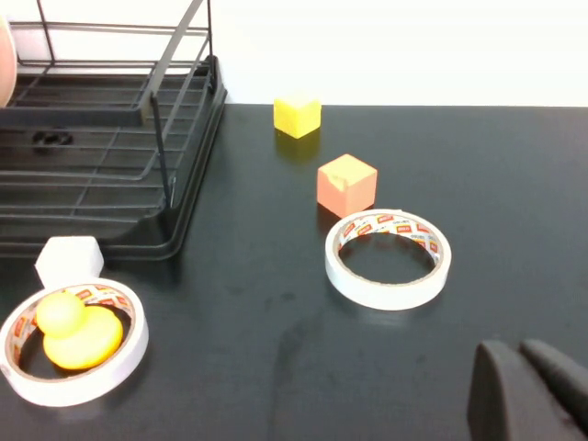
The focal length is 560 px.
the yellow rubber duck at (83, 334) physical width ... 5.3 centimeters
